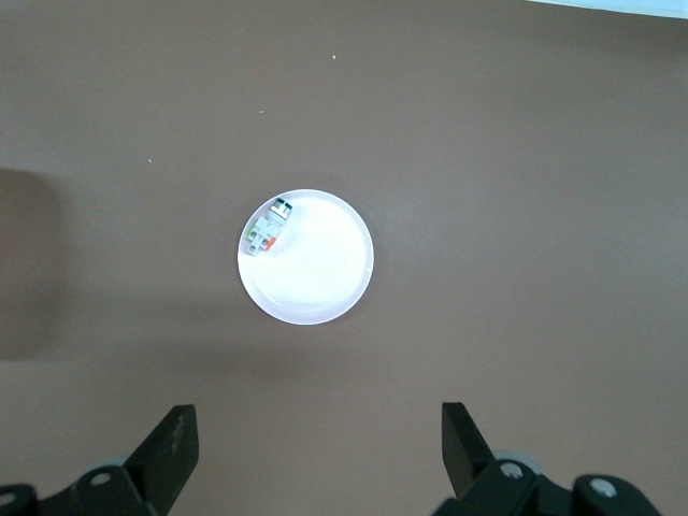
- the plate located at (314, 274) - width: 19 cm
- the plate located at (314, 274) range from camera: 58 cm
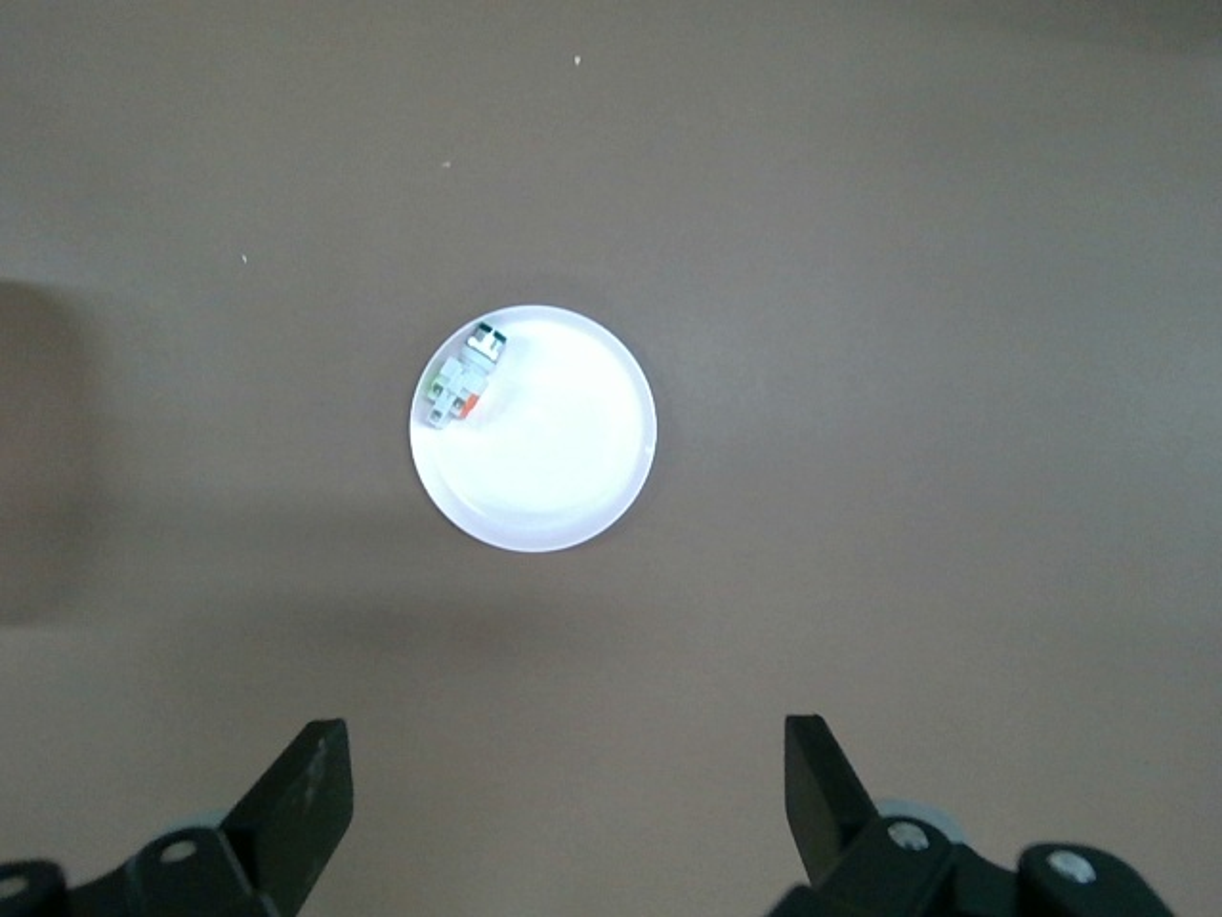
- the plate located at (537, 472) range from camera: 57 cm
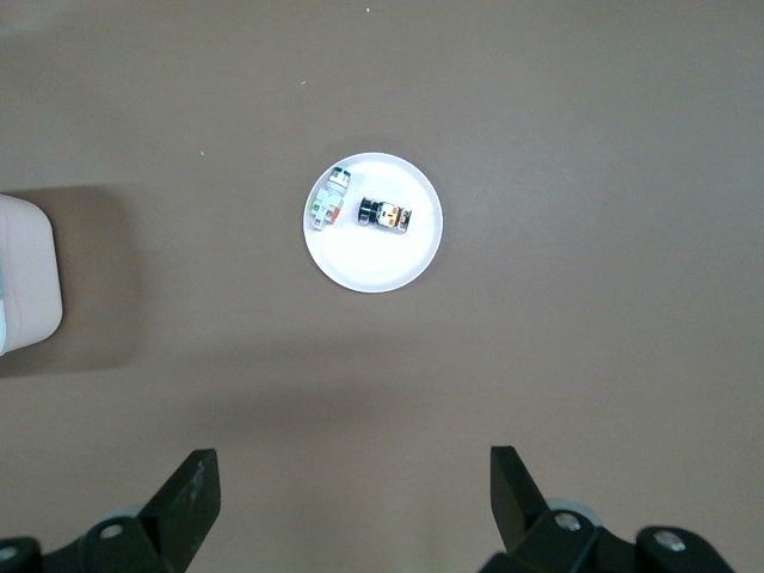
- the plate located at (367, 259) range from camera: 63 cm
